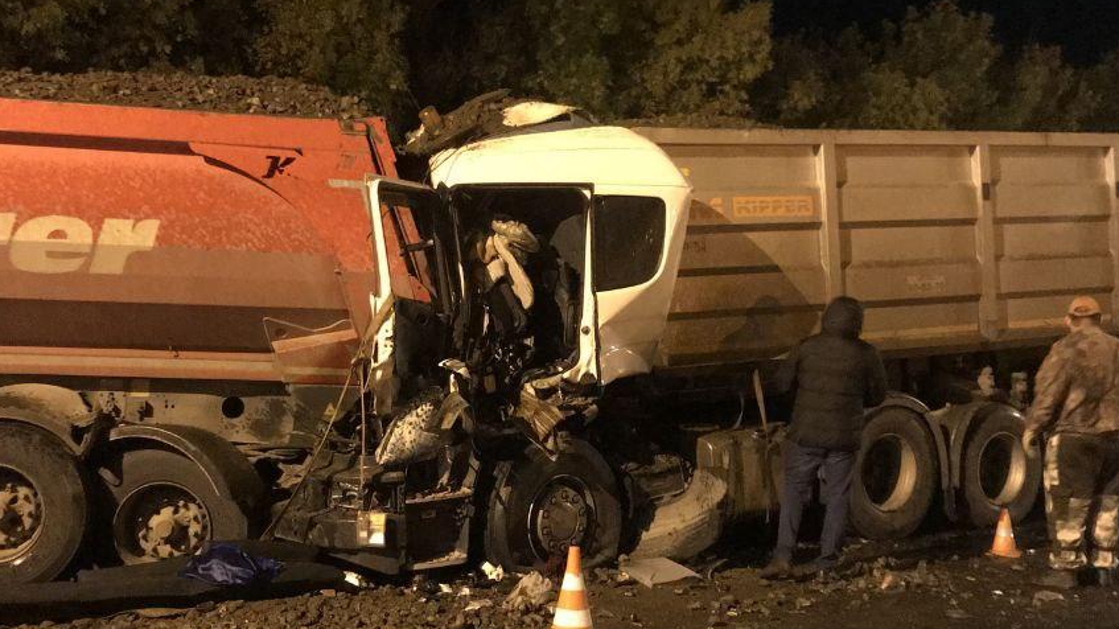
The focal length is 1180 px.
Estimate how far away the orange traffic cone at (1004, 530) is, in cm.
773.0
